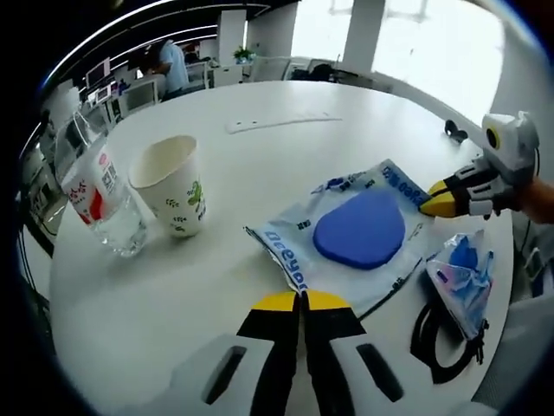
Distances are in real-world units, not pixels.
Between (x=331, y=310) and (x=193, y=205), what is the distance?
0.13 meters

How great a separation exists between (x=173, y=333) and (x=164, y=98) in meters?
2.52

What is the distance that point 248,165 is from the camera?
0.804 ft

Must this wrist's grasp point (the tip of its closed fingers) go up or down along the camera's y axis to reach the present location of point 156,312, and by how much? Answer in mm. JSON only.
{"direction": "down", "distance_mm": 36}

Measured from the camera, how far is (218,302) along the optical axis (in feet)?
0.42

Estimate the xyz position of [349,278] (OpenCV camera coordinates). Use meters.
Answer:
(0.046, 0.054, 0.142)

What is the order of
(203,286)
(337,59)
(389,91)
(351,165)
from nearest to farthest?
(203,286)
(351,165)
(389,91)
(337,59)

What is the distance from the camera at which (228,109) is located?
41.0cm

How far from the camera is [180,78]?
1.42 metres

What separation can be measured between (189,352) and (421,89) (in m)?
2.68

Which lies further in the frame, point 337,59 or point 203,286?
point 337,59

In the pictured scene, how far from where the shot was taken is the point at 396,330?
4.70 inches

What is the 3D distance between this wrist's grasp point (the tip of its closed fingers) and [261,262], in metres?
0.04

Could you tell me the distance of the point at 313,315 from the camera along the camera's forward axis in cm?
8.2

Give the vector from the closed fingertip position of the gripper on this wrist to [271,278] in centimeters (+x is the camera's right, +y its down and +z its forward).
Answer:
(-1.7, 0.4, 2.3)

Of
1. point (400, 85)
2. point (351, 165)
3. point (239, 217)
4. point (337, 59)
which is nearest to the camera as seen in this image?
point (239, 217)

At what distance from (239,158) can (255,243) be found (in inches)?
5.89

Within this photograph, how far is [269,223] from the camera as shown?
161mm

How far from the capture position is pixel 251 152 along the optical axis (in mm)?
269

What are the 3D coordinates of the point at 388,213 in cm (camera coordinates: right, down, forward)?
(10.2, 0.0, 18.1)

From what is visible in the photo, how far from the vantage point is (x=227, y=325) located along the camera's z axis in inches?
4.58

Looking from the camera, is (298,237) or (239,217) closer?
(298,237)

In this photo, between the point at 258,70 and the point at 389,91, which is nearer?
the point at 258,70

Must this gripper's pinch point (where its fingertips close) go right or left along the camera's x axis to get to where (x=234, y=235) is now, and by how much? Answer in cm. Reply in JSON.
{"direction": "left", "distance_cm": 5.6}

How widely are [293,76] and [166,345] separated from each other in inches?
113.27

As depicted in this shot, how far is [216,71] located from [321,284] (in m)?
3.01

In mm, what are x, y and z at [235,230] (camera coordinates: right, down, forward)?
(-59, 16, 175)
